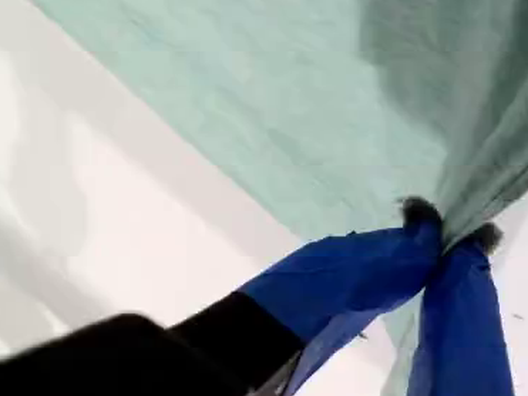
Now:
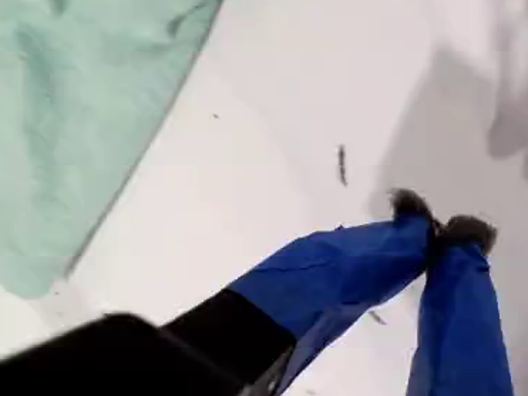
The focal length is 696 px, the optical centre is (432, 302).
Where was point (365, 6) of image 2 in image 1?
out of view
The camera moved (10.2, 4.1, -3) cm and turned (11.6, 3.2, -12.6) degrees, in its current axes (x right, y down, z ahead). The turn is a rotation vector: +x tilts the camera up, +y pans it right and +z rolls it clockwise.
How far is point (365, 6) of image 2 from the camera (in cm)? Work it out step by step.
In image 1: out of view, so can't triangulate
Estimated depth: about 18.0 cm
